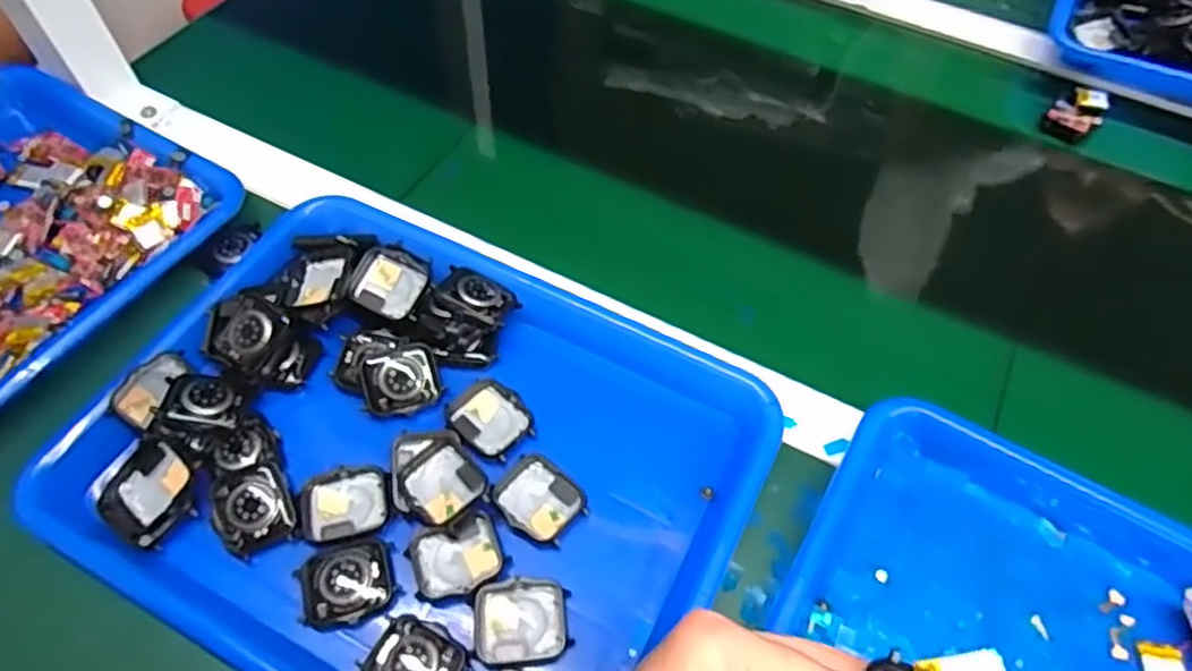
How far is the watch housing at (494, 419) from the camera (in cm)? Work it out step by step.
Edges: (466, 389), (511, 447)
Real size ≈ 4.2 cm
Apparent size = √((511 − 466)² + (447 − 389)²) = 73 px
Focal length ≈ 740 px
Distance = focal length × real size ÷ apparent size = 740 × 4.2 ÷ 73 = 42.6 cm
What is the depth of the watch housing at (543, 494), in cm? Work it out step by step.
Edges: (507, 471), (566, 527)
Real size ≈ 4.3 cm
Apparent size = √((566 − 507)² + (527 − 471)²) = 81 px
Distance = focal length × real size ÷ apparent size = 740 × 4.3 ÷ 81 = 39.3 cm
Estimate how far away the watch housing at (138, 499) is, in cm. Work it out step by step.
Edges: (182, 453), (117, 534)
Real size ≈ 5.4 cm
Apparent size = √((182 − 117)² + (534 − 453)²) = 104 px
Distance = focal length × real size ÷ apparent size = 740 × 5.4 ÷ 104 = 38.4 cm
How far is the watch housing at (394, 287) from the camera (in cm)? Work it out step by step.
Edges: (357, 264), (421, 297)
Real size ≈ 4.3 cm
Apparent size = √((421 − 357)² + (297 − 264)²) = 72 px
Distance = focal length × real size ÷ apparent size = 740 × 4.3 ÷ 72 = 44.2 cm
